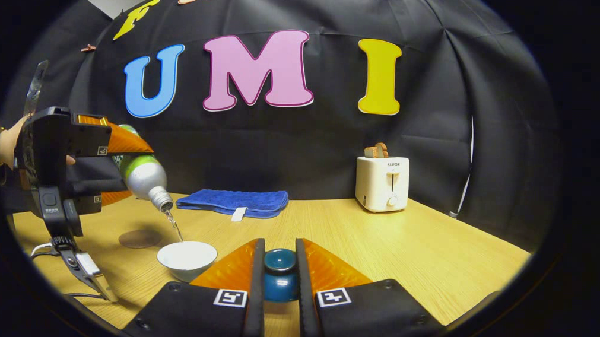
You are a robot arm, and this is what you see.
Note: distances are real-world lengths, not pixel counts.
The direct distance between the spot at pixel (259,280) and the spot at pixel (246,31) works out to 78 cm.
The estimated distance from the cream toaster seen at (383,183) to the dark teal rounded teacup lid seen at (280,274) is 41 cm.
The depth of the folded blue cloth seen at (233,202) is 58 cm.
